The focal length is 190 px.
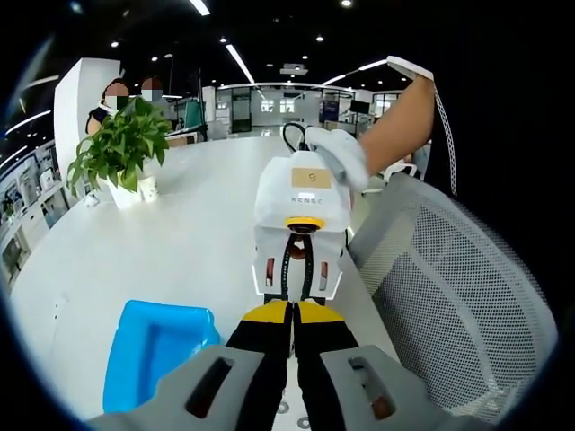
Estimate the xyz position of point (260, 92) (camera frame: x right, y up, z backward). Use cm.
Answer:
(-90.8, 367.7, -476.2)

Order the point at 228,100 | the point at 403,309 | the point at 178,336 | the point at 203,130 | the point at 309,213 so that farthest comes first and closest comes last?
the point at 228,100, the point at 203,130, the point at 403,309, the point at 178,336, the point at 309,213

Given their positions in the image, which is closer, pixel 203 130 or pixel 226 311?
pixel 226 311

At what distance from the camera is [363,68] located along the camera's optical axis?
11.821 ft

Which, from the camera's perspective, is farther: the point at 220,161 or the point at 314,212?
the point at 220,161

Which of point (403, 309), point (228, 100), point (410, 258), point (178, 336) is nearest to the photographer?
point (178, 336)

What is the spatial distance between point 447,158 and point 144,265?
1.710 ft

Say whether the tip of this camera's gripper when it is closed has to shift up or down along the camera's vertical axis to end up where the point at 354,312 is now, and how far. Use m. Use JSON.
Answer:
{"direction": "down", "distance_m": 0.069}

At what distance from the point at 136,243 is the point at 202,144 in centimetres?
128.2

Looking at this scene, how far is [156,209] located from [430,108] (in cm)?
65.7

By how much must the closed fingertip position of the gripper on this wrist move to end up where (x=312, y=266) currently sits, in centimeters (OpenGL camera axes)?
(1.6, 1.3, -5.1)

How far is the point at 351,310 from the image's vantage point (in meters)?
0.219

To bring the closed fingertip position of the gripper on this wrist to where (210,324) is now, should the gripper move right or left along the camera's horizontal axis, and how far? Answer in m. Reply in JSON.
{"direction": "left", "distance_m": 0.084}

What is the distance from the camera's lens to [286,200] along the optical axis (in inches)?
5.27

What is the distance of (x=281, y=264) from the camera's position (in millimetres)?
169

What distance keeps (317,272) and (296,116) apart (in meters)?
5.771

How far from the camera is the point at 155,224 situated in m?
0.375

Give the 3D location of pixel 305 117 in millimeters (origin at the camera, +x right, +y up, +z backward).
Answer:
(461, 2938, -5096)

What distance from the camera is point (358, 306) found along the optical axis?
223mm

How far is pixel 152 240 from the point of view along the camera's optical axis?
1.059 ft

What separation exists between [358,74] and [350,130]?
1911 mm

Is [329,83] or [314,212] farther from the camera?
[329,83]

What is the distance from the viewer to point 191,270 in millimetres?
268

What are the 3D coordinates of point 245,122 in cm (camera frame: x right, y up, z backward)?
(-131.9, 274.9, -500.3)

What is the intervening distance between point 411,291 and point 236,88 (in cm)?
620.2

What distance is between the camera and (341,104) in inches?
196.21

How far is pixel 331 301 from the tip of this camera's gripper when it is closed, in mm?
142
